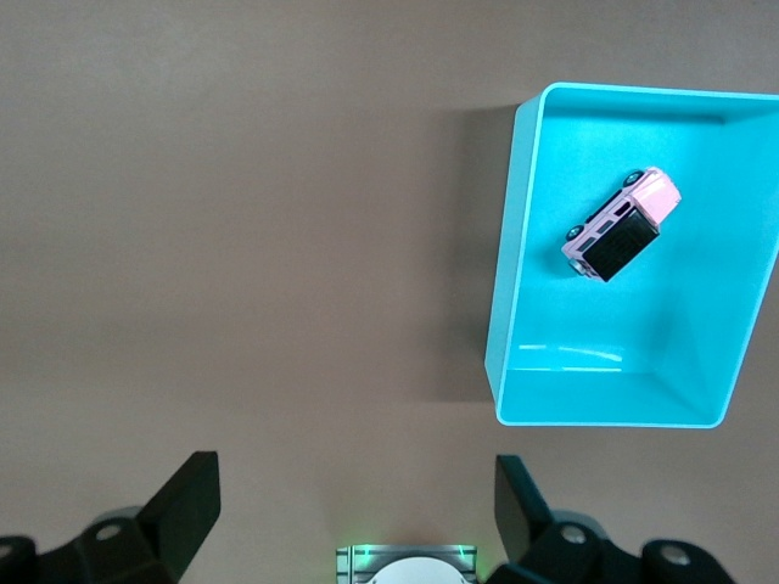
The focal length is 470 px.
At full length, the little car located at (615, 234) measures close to 129 mm.
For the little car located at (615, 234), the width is 60 mm.
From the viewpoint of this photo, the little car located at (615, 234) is 467 mm away.
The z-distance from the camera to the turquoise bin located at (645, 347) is 569 mm.
